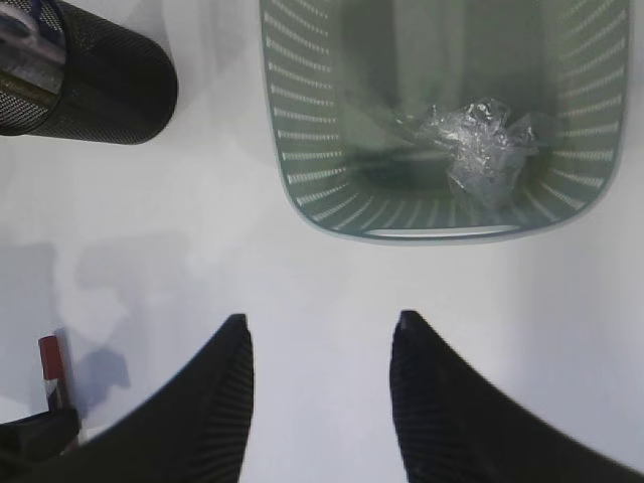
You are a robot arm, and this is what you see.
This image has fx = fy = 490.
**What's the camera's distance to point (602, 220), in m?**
0.284 meters.

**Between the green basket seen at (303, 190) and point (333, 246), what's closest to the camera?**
The green basket seen at (303, 190).

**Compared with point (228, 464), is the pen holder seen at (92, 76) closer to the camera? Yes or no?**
No.

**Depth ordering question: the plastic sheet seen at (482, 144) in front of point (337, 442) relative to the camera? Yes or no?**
Yes.

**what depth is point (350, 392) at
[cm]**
33.7 centimeters.

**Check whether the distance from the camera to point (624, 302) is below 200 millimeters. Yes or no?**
No.

